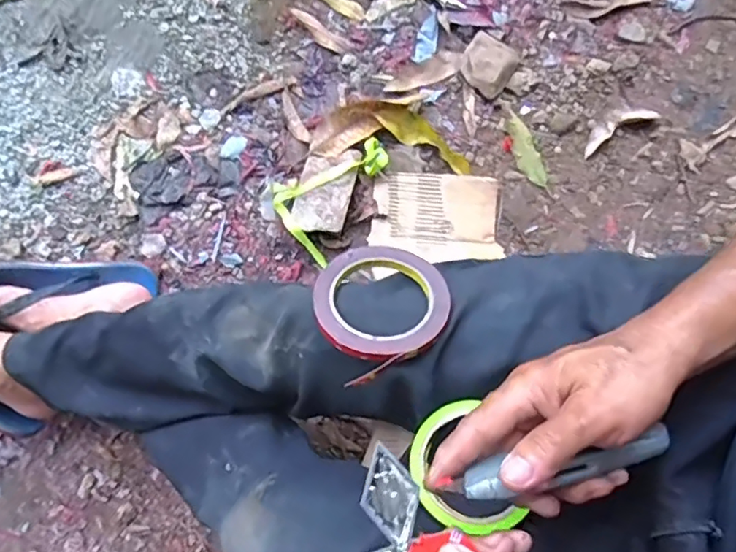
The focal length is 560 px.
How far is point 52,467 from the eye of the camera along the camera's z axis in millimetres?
713

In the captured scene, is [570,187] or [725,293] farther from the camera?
[570,187]

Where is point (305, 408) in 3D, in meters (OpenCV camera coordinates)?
(-0.055, 0.117, 0.496)

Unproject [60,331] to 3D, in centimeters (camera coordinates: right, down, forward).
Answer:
(-32.7, 5.9, 59.1)

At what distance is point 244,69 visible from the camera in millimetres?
816

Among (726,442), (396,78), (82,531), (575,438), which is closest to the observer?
(575,438)

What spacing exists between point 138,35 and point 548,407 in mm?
792

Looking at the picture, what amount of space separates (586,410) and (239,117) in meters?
0.658

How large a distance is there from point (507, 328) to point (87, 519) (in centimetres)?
59.5

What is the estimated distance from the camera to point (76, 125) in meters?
0.798

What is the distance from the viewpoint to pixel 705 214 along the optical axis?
2.585 ft

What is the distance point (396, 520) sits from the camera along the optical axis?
0.992 feet

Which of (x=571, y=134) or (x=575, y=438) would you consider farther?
(x=571, y=134)

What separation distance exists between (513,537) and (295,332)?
0.775ft

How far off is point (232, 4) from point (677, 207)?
70.3 cm

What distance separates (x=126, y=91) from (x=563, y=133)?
62.6 centimetres

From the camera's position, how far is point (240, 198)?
77.8 cm

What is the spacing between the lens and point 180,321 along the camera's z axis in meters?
0.532

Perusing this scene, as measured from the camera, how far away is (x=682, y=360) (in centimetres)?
31.2

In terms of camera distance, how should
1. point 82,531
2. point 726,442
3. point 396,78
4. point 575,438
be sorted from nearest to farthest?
point 575,438
point 726,442
point 82,531
point 396,78

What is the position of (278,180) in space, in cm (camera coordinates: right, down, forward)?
(-12.5, -13.3, 78.5)

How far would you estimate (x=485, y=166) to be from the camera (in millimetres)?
795
